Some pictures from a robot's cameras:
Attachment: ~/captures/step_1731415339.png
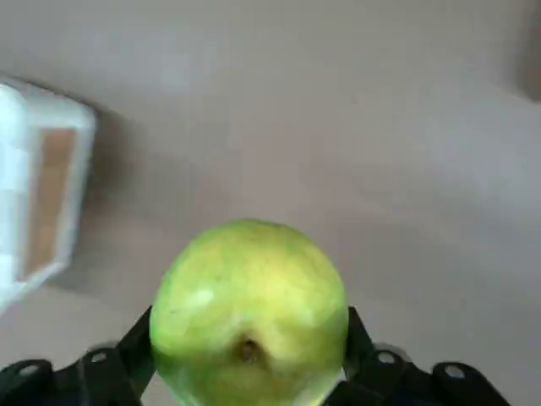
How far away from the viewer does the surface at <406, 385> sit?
3.7 in
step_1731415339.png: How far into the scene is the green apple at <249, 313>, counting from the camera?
4.2 in
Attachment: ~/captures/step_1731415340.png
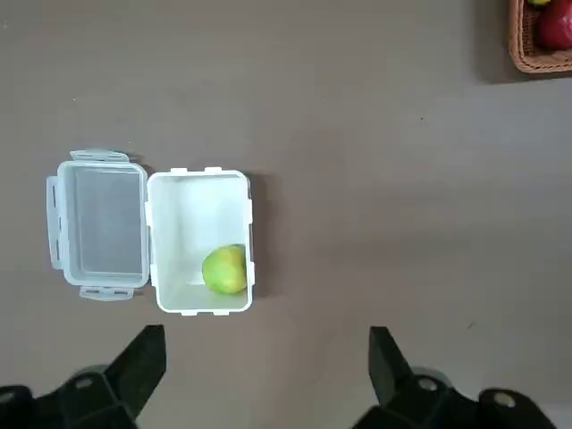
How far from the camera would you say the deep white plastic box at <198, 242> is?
24.7 in
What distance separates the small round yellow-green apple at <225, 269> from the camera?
22.3 in
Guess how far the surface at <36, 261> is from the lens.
24.9 in
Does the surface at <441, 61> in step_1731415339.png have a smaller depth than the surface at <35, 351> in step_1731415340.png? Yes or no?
Yes
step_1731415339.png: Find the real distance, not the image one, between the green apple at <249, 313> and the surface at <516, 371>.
16.9 in
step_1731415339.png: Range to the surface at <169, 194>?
14.3 in
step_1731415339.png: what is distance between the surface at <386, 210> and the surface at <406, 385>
10.8 in
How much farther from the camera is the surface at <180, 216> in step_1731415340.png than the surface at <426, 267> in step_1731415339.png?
10.1 in
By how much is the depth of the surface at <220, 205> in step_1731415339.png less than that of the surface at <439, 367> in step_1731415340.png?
11.8 in
